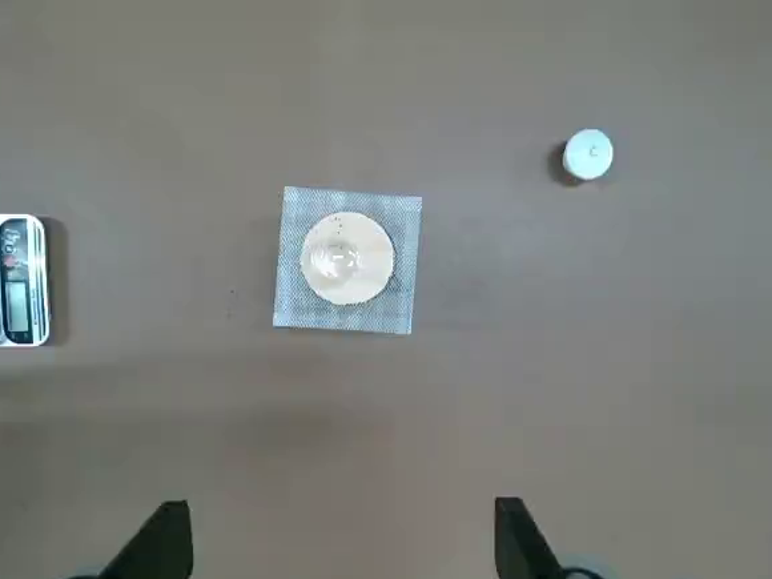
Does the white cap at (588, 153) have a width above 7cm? No.
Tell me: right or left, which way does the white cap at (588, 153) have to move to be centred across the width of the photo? Left.
